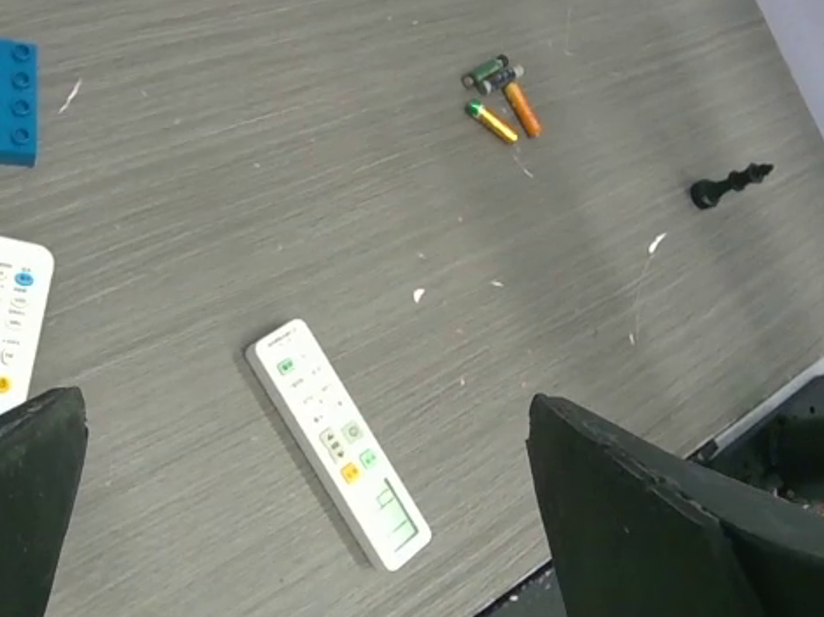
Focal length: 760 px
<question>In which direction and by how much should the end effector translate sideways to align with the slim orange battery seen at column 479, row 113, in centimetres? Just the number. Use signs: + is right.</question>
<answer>+12</answer>
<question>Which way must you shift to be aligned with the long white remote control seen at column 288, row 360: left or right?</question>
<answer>left</answer>
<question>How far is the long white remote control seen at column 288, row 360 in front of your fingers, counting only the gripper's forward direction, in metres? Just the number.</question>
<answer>0.17</answer>
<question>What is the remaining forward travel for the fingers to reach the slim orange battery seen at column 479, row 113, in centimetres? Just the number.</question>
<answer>37</answer>
